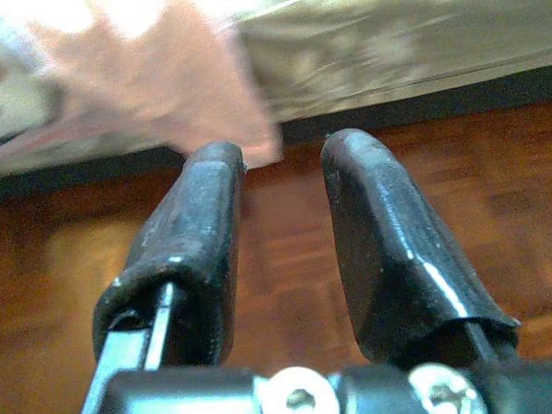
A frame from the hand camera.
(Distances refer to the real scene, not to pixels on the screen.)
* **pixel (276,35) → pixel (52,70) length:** 24 centimetres
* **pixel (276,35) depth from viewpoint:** 41 centimetres
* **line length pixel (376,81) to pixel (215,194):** 55 centimetres
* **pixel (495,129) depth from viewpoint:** 87 centimetres
